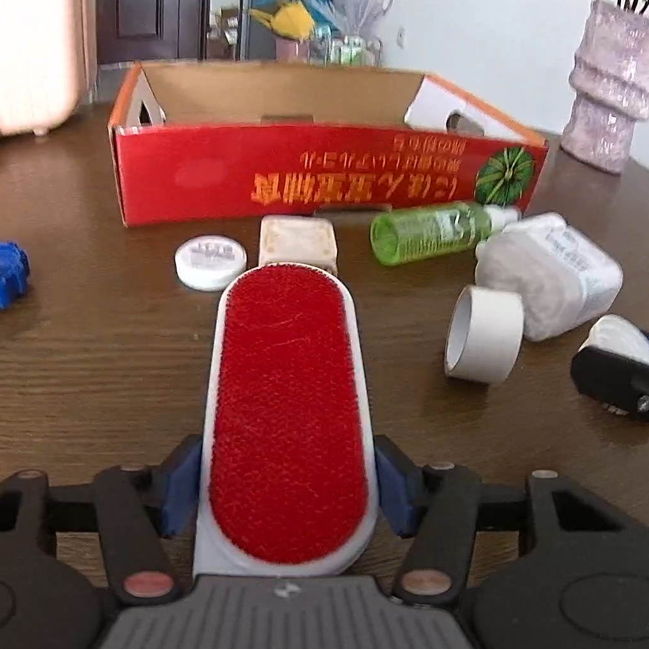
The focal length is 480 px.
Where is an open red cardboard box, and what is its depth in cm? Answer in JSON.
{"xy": [330, 179], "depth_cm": 31.0}
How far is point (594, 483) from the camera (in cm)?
18.0
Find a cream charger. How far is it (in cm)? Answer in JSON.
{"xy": [299, 243], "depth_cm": 24.3}
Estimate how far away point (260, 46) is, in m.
2.588
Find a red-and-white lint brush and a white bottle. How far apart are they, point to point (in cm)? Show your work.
Red-and-white lint brush: pixel (289, 408), depth ≈ 14.6 cm
White bottle: pixel (546, 281), depth ≈ 23.3 cm
Gap across the image ≈ 15.0 cm
Depth gap = 23.3 − 14.6 = 8.7 cm
Distance = √(gap across the image² + depth gap²) = √(15.0² + 8.7²) = 17.3 cm
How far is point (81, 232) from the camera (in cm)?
29.7
